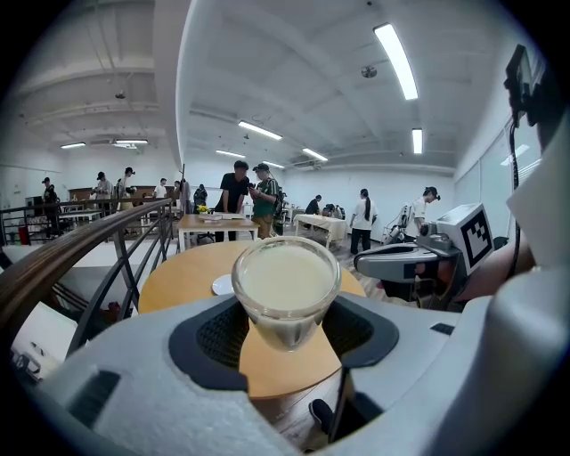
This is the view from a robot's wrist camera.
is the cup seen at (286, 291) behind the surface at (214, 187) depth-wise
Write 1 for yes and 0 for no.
0
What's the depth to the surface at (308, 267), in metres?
Its depth is about 0.073 metres.
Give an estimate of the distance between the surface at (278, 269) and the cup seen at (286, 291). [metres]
Somewhere around 0.013 metres.
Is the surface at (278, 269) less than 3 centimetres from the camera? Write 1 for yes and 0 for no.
0
